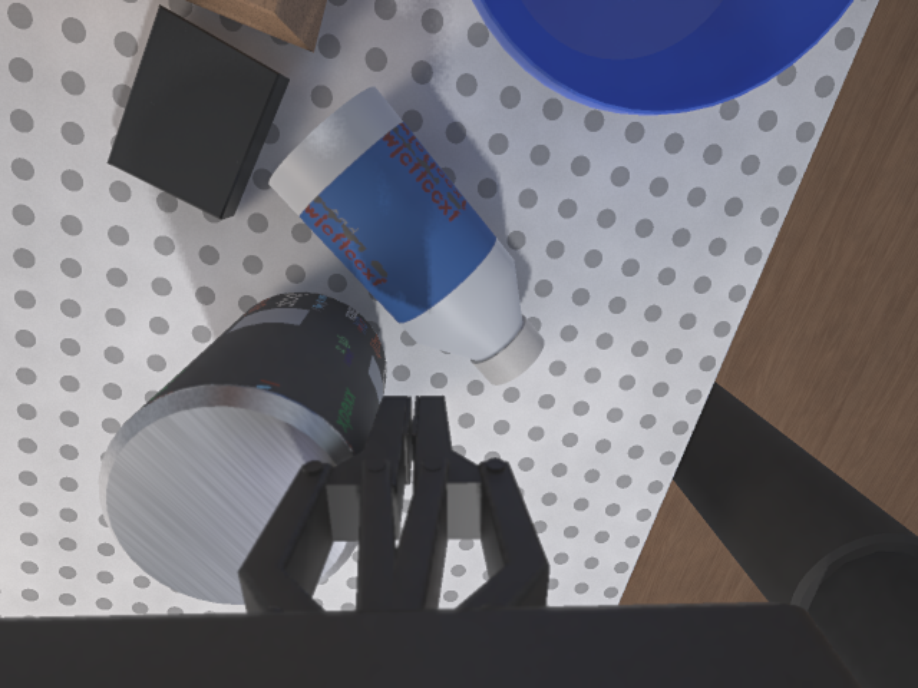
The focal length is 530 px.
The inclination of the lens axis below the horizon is 70 deg.
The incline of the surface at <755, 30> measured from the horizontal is 53 deg.
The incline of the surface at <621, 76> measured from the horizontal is 41 deg.
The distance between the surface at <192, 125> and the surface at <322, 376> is 11.3cm.
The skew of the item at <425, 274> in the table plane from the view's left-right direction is 50 deg.
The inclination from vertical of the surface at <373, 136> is 54 deg.
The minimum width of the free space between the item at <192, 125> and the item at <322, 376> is 3.7cm.
